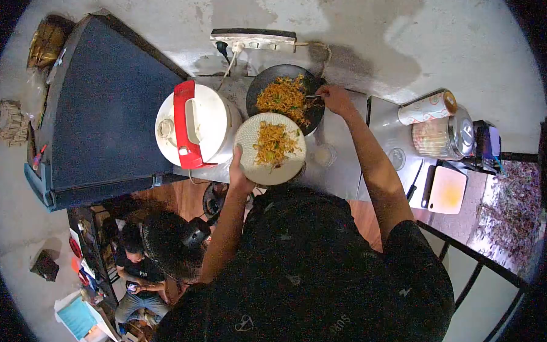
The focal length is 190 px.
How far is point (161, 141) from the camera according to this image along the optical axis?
49.7cm

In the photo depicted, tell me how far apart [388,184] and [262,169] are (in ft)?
1.128

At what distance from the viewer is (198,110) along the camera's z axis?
1.618 feet

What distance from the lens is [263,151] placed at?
528 millimetres

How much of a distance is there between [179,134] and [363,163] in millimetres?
485

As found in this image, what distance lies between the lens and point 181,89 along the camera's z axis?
0.467m

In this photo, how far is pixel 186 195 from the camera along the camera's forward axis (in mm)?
1533

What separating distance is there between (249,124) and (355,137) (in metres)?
0.303

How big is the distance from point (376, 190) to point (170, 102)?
0.623m

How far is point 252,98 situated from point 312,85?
0.211 m

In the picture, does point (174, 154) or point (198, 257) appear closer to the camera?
point (174, 154)

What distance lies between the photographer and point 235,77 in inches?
27.77

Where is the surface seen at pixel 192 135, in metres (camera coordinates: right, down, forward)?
(-0.229, -0.100, 0.485)

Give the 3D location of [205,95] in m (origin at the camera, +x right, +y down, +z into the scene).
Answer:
(-0.195, -0.217, 0.486)

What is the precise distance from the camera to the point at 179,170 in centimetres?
74.0

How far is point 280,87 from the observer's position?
1.889 feet

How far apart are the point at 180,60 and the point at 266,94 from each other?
1.359 ft

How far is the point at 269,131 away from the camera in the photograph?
536 mm

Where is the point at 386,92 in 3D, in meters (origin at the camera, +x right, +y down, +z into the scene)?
(0.450, -0.306, 0.593)
